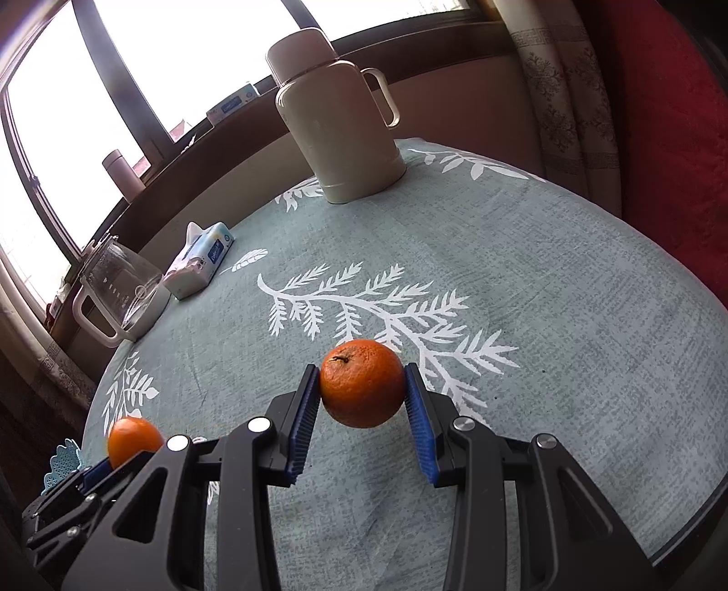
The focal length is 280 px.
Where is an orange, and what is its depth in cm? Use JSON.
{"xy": [362, 374], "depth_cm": 10.5}
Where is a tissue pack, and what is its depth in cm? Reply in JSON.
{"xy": [190, 272], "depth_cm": 36.6}
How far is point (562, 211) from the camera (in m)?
0.170
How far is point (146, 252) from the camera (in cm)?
59.0
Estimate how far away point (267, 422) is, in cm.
7.8
